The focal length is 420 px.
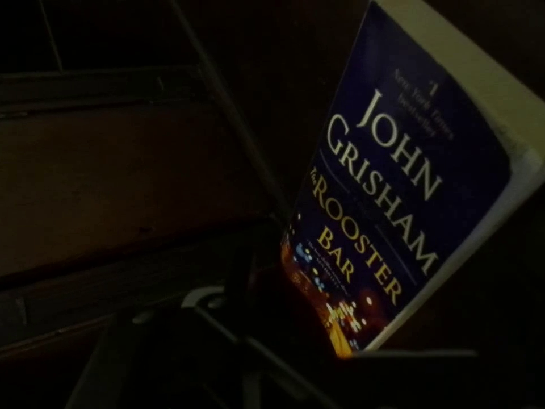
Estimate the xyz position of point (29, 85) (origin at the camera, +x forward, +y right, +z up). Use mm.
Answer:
(385, -217, 107)

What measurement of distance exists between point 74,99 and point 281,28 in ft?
0.685

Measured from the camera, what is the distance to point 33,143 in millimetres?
349

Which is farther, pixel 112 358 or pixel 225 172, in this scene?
pixel 225 172

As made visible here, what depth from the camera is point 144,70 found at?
1.431ft

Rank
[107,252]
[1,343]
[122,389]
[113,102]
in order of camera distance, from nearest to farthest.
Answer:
[122,389]
[1,343]
[107,252]
[113,102]

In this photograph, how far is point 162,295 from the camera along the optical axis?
0.298 meters

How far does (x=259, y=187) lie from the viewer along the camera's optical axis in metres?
0.376

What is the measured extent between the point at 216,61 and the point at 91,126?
13.8cm

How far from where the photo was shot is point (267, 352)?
0.087 meters

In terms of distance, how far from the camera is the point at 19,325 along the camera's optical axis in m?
0.264

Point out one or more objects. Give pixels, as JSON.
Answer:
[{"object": "blue paperback", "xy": [374, 188]}]

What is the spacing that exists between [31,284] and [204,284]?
112 millimetres

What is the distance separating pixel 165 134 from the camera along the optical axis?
0.390 m

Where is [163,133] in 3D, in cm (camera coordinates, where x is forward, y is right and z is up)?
(38.9, -10.0, 6.5)

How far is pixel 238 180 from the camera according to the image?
0.375 metres

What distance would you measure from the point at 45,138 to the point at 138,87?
10.5 cm

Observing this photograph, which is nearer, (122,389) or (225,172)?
(122,389)
